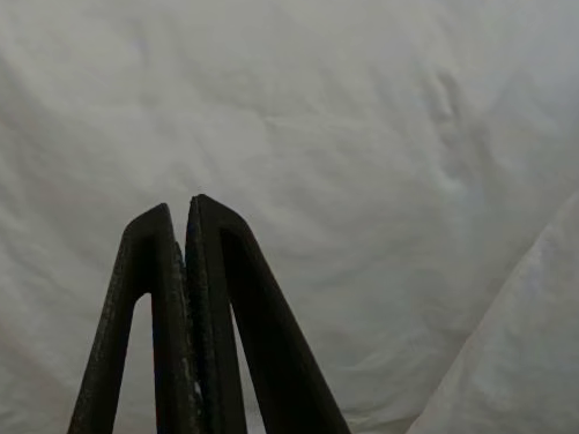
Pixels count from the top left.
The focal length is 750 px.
<question>How far away does point column 44, row 81 sit from the point where this was shot?</question>
<answer>47.6 centimetres.</answer>
<question>Please report the distance between the lens and point column 494, row 224.</question>
<answer>56.1 centimetres.</answer>
<question>Work out how far point column 375, row 150 is from the camera's viewpoint.</question>
<answer>53.3 centimetres.</answer>
